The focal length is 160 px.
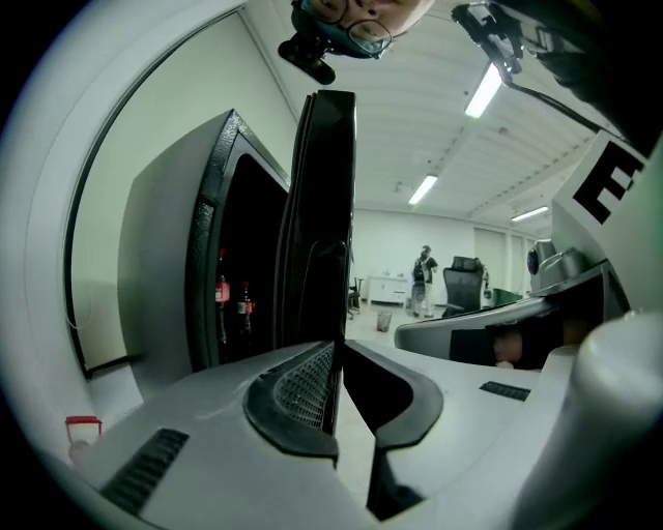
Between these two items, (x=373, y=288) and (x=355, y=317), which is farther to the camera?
(x=373, y=288)

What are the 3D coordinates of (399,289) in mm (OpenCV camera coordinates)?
(1631, 608, 3674)

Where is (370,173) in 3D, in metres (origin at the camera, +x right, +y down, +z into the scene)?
(0.761, -1.889, 2.910)

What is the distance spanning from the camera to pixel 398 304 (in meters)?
3.65

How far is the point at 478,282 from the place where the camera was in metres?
1.51

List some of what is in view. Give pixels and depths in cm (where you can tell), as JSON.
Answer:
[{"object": "fridge cabinet", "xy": [156, 281]}, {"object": "fridge door", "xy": [322, 208], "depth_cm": 10.3}]

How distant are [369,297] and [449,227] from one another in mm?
3038

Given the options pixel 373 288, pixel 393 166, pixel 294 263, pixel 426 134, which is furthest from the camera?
pixel 373 288

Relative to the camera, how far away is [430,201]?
349.5 centimetres

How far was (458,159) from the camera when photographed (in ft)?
6.29

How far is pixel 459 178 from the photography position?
236.9 cm

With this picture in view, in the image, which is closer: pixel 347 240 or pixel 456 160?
pixel 347 240

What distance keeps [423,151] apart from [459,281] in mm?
2114

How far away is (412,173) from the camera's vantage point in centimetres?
265.0

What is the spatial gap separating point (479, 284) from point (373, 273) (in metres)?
2.48

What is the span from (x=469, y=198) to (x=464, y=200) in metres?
0.15

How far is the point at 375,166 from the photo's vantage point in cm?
266.2

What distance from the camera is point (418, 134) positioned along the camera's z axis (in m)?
1.71
